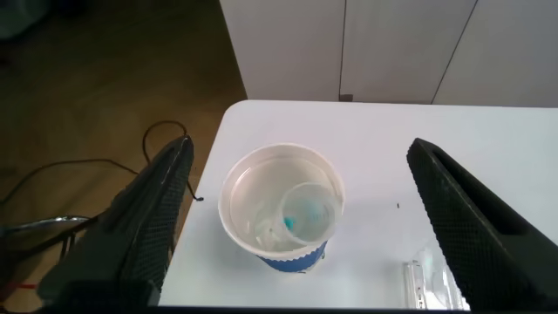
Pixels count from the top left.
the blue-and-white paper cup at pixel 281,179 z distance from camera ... 18.9 cm
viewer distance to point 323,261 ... 23.1 cm
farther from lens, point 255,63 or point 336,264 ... Point 255,63
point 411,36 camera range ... 98.4 cm
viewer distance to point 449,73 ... 106.3 cm
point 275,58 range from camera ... 103.5 cm
